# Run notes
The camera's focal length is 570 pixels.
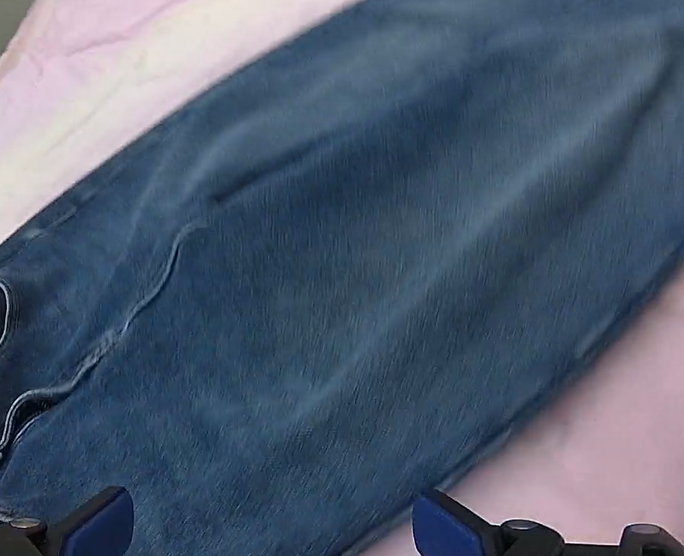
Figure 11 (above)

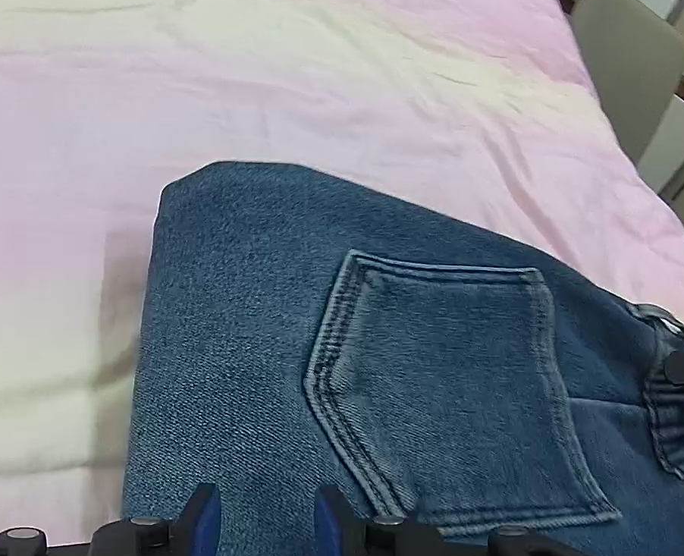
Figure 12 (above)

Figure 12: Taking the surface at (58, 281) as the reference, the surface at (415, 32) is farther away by 17.9 inches.
